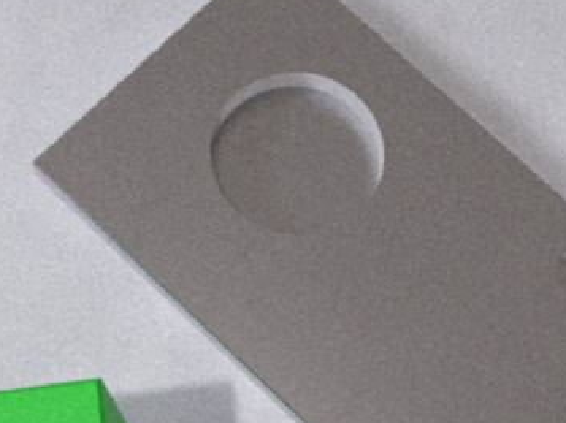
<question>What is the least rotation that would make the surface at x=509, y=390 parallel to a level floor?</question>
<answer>0°.</answer>
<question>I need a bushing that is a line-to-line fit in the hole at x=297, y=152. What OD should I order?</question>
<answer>1.8 inches.</answer>
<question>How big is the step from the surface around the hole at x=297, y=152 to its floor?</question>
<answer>0.3 inches.</answer>
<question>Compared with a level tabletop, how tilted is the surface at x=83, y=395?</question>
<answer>0°.</answer>
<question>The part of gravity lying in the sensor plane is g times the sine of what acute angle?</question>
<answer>19°.</answer>
